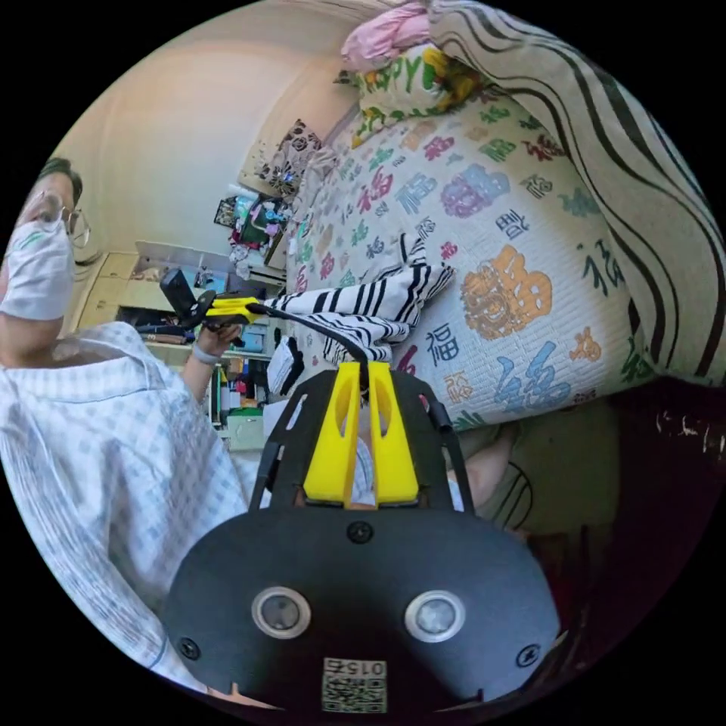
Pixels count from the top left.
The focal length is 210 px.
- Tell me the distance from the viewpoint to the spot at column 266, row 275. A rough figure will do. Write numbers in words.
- eighty-six inches
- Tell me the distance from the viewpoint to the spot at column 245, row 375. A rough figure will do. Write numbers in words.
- ninety-six inches
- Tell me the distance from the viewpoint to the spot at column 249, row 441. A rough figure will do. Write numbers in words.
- eighty-eight inches
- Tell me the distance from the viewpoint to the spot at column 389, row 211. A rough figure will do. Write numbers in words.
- twenty-three inches
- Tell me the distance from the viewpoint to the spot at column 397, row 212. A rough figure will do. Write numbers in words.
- twenty-two inches
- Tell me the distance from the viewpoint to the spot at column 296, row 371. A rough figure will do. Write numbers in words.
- forty inches
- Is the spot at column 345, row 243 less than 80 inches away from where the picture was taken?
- yes
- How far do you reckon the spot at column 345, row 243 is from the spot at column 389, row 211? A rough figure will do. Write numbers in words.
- ten inches
